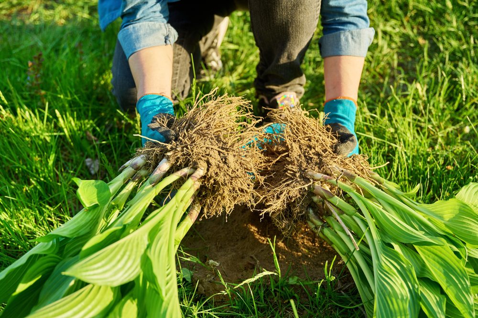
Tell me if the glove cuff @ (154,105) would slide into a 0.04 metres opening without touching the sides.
No.
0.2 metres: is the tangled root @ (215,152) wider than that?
Yes.
